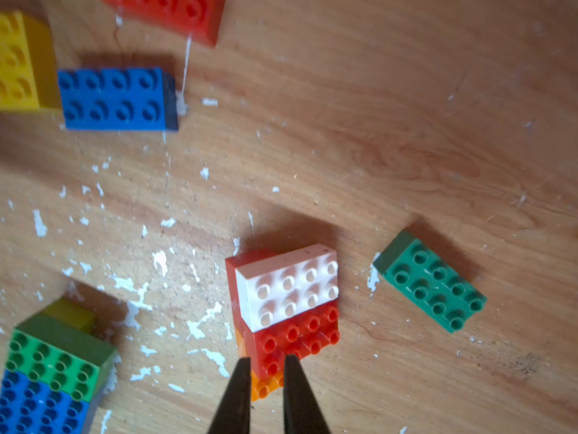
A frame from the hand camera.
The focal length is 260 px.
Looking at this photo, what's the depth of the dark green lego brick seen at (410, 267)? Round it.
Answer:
The depth is 17 centimeters.
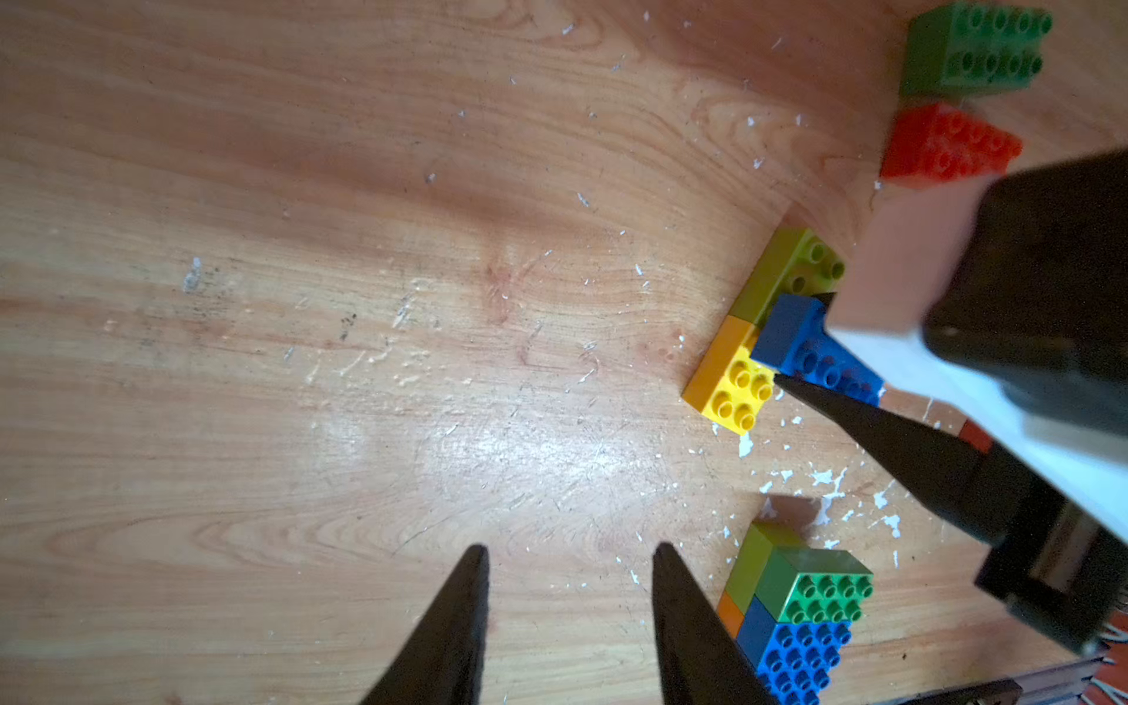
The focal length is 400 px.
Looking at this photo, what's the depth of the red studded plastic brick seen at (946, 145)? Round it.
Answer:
The depth is 19 centimeters.
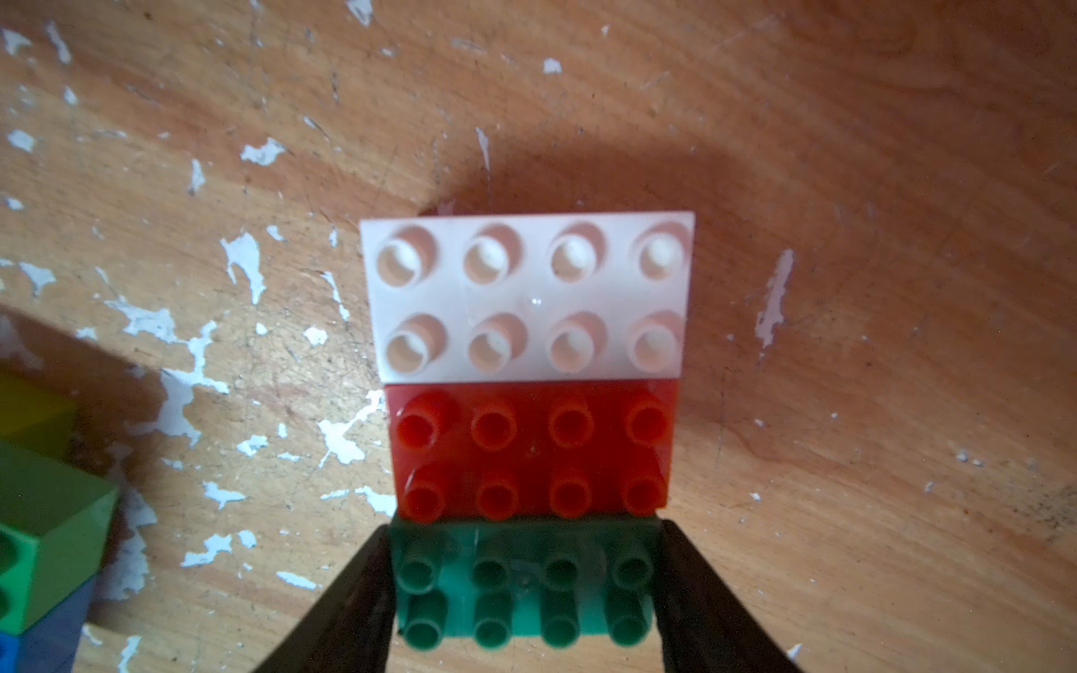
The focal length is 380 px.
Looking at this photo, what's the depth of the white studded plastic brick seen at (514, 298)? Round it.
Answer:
The depth is 8 centimeters.
